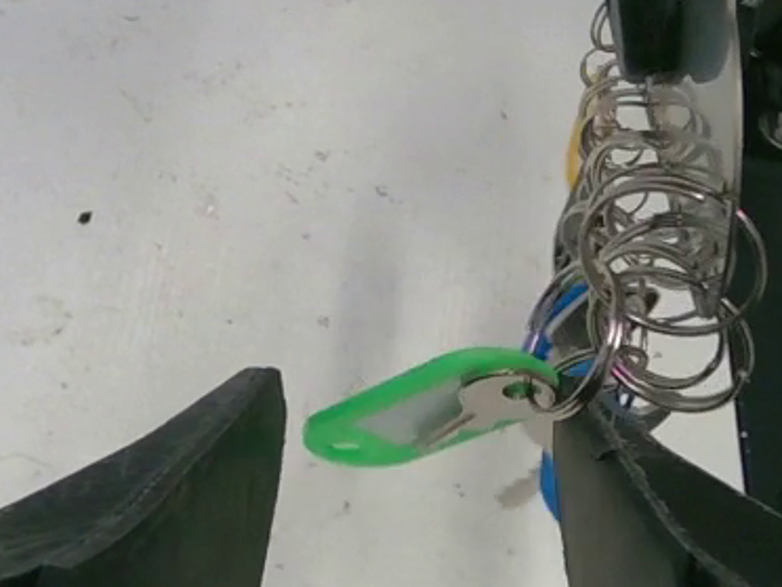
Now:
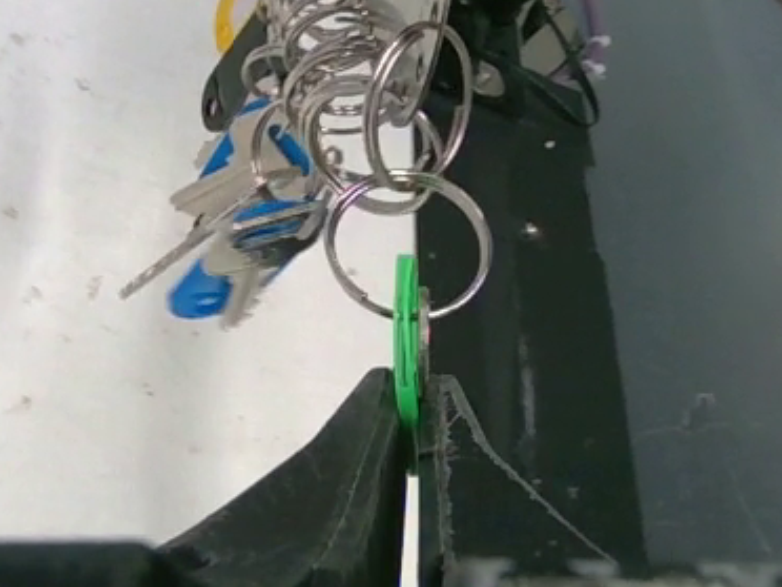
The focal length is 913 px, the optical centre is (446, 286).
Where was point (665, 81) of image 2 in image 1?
out of view
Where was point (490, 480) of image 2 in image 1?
on the gripper
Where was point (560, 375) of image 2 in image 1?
out of view
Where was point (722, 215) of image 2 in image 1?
out of view
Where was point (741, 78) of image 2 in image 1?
out of view
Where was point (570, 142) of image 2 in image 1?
out of view
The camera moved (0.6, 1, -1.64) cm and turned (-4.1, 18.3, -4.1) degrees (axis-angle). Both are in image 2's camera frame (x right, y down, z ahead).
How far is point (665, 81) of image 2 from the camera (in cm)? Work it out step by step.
Match in image 1: out of view, so can't triangulate
Depth ≈ 70.5 cm
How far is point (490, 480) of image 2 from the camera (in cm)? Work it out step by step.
Match in image 1: it moves with the camera, so can't triangulate
Depth ≈ 9.6 cm
